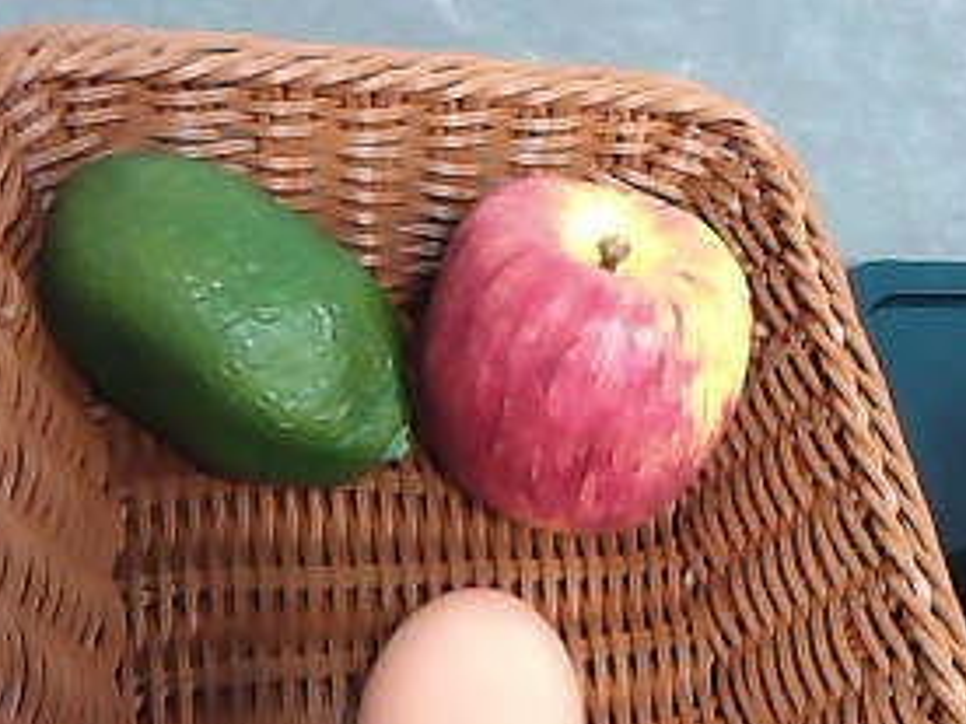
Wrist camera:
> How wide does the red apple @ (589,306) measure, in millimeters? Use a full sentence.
The real-world width of the red apple @ (589,306) is close to 66 millimeters.
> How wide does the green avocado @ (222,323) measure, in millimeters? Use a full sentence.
The real-world width of the green avocado @ (222,323) is close to 55 millimeters.
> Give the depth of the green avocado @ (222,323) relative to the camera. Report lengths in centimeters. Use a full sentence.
Along the camera's viewing axis, the green avocado @ (222,323) is 31.6 centimeters out.
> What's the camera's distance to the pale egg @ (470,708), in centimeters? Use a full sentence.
In camera coordinates, the pale egg @ (470,708) has a depth of 29.9 centimeters.
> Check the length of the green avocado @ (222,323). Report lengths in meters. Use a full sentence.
Measured along its longest side, the green avocado @ (222,323) is about 0.085 meters.
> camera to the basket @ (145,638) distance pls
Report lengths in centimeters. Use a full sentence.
The z-distance from the camera to the basket @ (145,638) is 32.8 centimeters.
